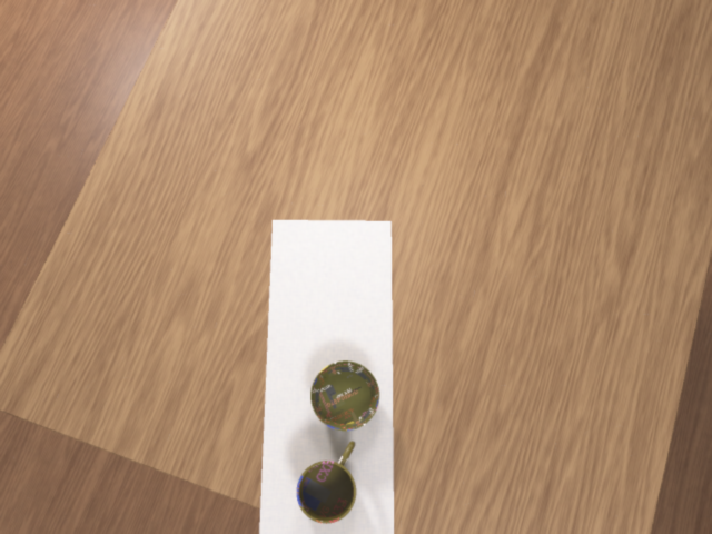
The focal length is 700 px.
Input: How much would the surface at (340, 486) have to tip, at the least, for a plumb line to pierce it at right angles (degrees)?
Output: 0 deg
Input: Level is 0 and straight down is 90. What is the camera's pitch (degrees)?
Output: 73 deg
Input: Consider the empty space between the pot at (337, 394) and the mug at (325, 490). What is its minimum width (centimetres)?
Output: 1.5 centimetres
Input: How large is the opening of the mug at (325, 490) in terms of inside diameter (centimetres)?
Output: 7.9 centimetres
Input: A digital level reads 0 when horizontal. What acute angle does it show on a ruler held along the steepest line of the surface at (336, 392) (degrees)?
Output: 0 deg
